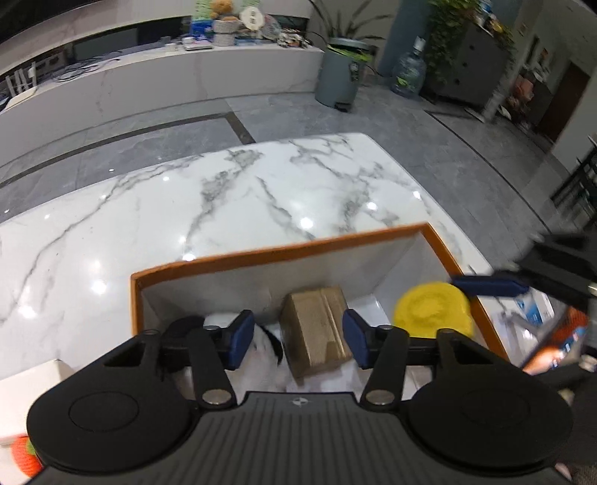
- Can you tell how far the spot at pixel x=422, y=99 is from the camera in cm? Tell me briefly.
- The depth is 212.3 centimetres.
- What depth does the camera see the small brown cardboard box at pixel x=315, y=328 at in cm? Tell me briefly.
- The small brown cardboard box at pixel x=315, y=328 sits about 19.6 centimetres away.
- From the camera's viewpoint, is the black-and-white plush toy at pixel x=261, y=351 closer in than the spot at pixel x=354, y=19?
- Yes
- The spot at pixel x=470, y=216 or the spot at pixel x=416, y=107, which one's closer? Tell me briefly.
- The spot at pixel x=470, y=216 sits closer.
- What's nearer the camera in this picture, the spot at pixel x=348, y=29 or the spot at pixel x=229, y=52? Tell me briefly.
- Going with the spot at pixel x=229, y=52.
- From the camera, how far is the spot at pixel x=114, y=202 in cm? Tell me briefly.
- I'd estimate 30.5 centimetres.
